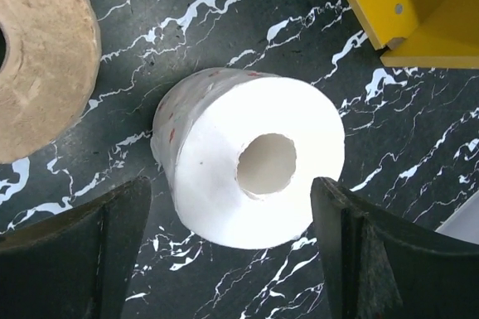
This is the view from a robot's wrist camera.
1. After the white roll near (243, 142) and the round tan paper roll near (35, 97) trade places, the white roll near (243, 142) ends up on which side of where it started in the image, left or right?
left
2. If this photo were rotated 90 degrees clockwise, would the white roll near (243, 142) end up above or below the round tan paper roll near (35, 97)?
below
